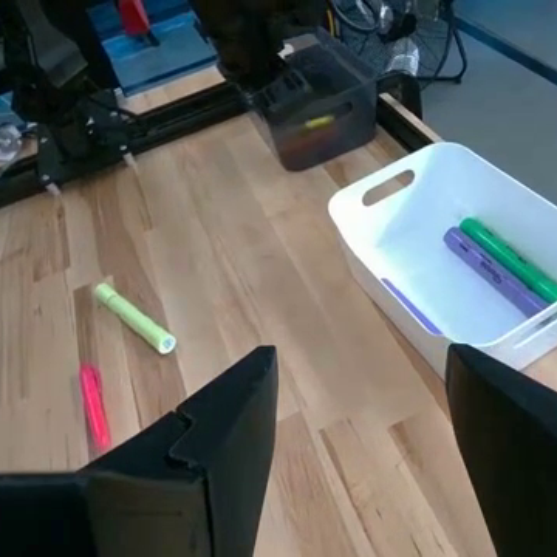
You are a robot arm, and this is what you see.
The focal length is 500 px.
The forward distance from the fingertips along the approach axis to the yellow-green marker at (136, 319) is 0.330 m.
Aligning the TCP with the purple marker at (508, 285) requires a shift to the right.
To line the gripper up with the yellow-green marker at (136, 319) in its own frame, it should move 0.184 m to the left and 0.147 m down.
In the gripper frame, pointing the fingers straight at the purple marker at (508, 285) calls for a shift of 0.145 m to the right and 0.097 m down.
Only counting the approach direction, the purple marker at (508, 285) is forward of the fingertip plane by 0.291 m.
